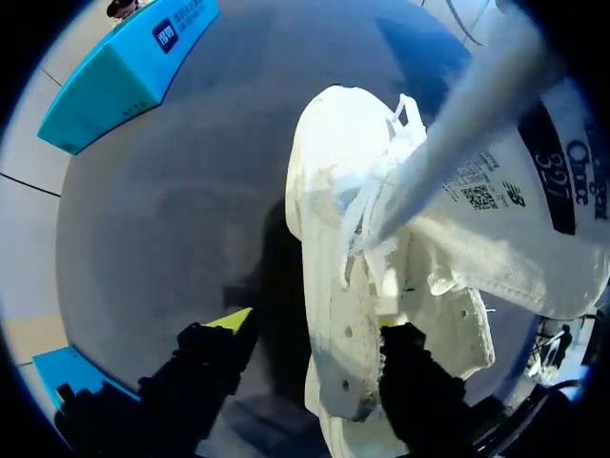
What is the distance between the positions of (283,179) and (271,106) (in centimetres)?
8.7

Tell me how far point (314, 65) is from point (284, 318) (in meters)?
0.277

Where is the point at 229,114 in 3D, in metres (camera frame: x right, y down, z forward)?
(-0.078, -0.126, 0.175)

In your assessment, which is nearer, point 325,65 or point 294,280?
point 294,280

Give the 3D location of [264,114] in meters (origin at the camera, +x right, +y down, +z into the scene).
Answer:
(-0.038, -0.119, 0.174)

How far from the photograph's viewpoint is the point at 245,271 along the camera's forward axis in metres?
0.158

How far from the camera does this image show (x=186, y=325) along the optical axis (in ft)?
0.500

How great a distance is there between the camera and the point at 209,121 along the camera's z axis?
0.574 feet

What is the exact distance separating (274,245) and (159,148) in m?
0.179

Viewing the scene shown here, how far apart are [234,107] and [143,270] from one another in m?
0.197

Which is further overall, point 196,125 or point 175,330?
point 196,125

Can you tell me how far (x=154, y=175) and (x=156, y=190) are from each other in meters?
0.020

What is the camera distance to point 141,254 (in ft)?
0.525

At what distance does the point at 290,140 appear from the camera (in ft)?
0.558

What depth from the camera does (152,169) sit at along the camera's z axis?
6.71 inches

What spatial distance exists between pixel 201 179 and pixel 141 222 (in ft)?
0.282

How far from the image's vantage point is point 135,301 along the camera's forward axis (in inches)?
6.08

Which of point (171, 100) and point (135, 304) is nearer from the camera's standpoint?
point (135, 304)

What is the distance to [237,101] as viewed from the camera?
0.177m

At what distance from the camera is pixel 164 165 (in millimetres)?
170

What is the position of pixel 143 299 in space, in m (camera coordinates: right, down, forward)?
(-0.168, 0.069, 0.155)
